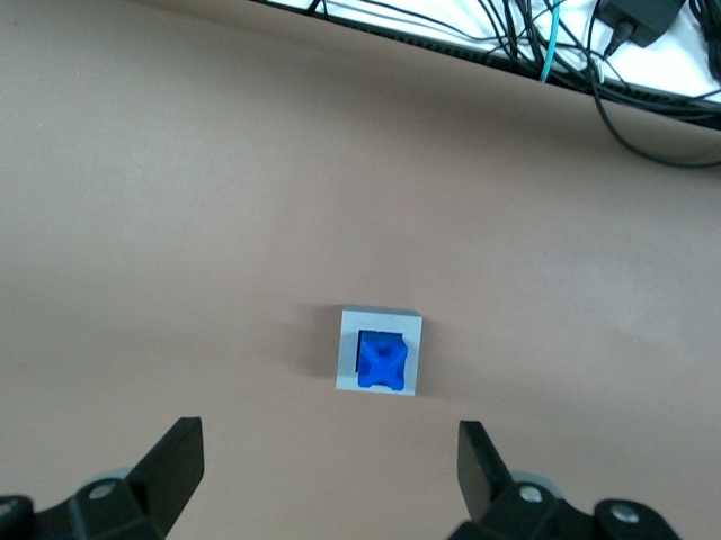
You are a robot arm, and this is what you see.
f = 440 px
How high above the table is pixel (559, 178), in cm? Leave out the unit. 0.0
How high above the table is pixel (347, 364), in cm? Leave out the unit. 7.5
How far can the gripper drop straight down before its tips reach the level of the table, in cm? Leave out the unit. 41.1
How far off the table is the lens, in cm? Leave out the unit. 56.6
